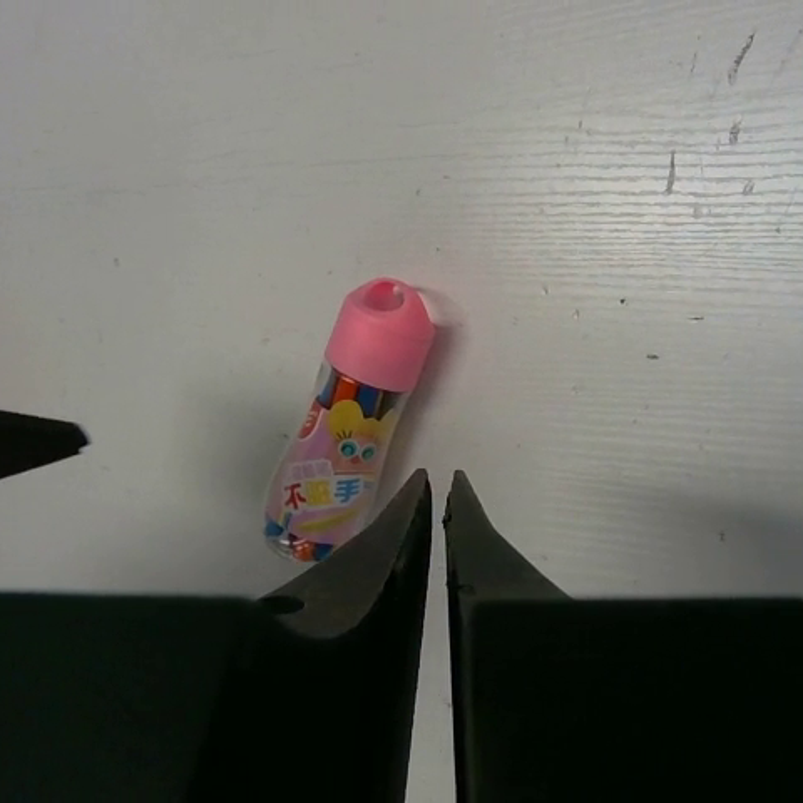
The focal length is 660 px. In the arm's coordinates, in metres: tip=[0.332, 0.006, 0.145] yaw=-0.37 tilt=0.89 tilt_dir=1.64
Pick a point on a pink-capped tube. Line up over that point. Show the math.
Pink-capped tube: pixel (327, 475)
Going straight down, the gripper lands at: (605, 421)
Offset right in the picture ≈ -0.111 m
Offset up in the picture ≈ -0.028 m
Picture right, in the arm's axes = (cos(yaw), sin(yaw)) = (cos(-0.37), sin(-0.37)) = (0.932, -0.362)
Picture up, in the arm's axes = (-sin(yaw), cos(yaw)) = (0.362, 0.932)
Move = offset right · picture right + offset up · picture up = -0.111 · (0.932, -0.362) + (-0.028) · (0.362, 0.932) = (-0.114, 0.014) m
Target = tip + move = (0.332, 0.006) + (-0.114, 0.014) = (0.218, 0.020) m
Distance to move = √((-0.114)² + 0.014²) = 0.115 m
Already lined up (within 0.02 m)? 0.115 ≥ 0.02, so no
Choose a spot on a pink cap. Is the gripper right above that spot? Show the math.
Pink cap: pixel (383, 333)
Going straight down, the gripper lands at: (605, 421)
Offset right in the picture ≈ -0.082 m
Offset up in the picture ≈ 0.035 m
Picture right, in the arm's axes = (cos(yaw), sin(yaw)) = (cos(-0.37), sin(-0.37)) = (0.932, -0.362)
Picture up, in the arm's axes = (-sin(yaw), cos(yaw)) = (0.362, 0.932)
Move = offset right · picture right + offset up · picture up = -0.082 · (0.932, -0.362) + 0.035 · (0.362, 0.932) = (-0.064, 0.062) m
Target = tip + move = (0.332, 0.006) + (-0.064, 0.062) = (0.268, 0.068) m
Distance to move = √((-0.064)² + 0.062²) = 0.089 m
Lined up (within 0.02 m)? 0.089 ≥ 0.02, so no
